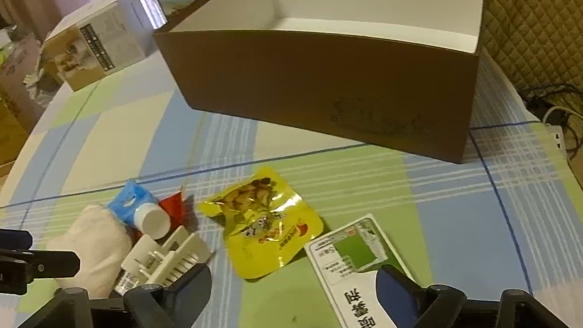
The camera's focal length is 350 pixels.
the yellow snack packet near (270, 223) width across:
7.4 centimeters
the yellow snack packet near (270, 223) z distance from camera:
28.7 centimeters
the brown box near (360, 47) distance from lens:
24.7 centimeters
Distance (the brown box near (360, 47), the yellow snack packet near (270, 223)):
15.8 centimeters
